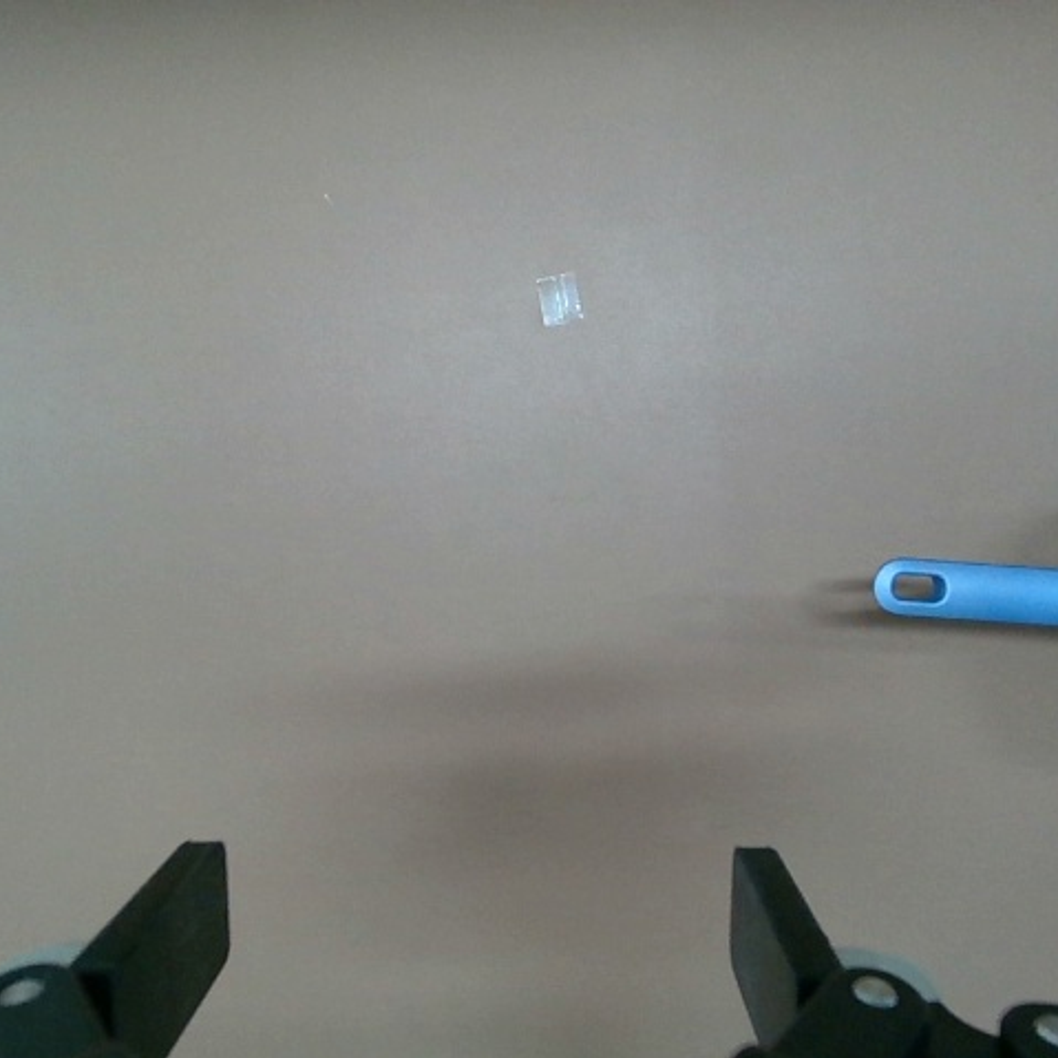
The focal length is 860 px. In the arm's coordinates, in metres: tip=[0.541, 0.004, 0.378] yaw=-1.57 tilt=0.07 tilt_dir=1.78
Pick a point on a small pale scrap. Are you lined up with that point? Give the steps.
Small pale scrap: pixel (557, 299)
Spot straight below the gripper: (562, 574)
Offset right in the image ≈ 0.000 m
Offset up in the image ≈ 0.172 m
Image right, in the arm's axes = (cos(yaw), sin(yaw)) = (cos(-1.57), sin(-1.57)) = (0.001, -1.000)
Image up, in the arm's axes = (-sin(yaw), cos(yaw)) = (1.000, 0.001)
Move = offset right * image right + offset up * image up = 0.000 * (0.001, -1.000) + 0.172 * (1.000, 0.001) = (0.172, 0.000) m
Goal = tip + move = (0.541, 0.004) + (0.172, 0.000) = (0.713, 0.004) m
Distance to move = sqrt(0.172^2 + 0.000^2) = 0.172 m
Lined up (within 0.02 m)? 0.172 >= 0.02, so no
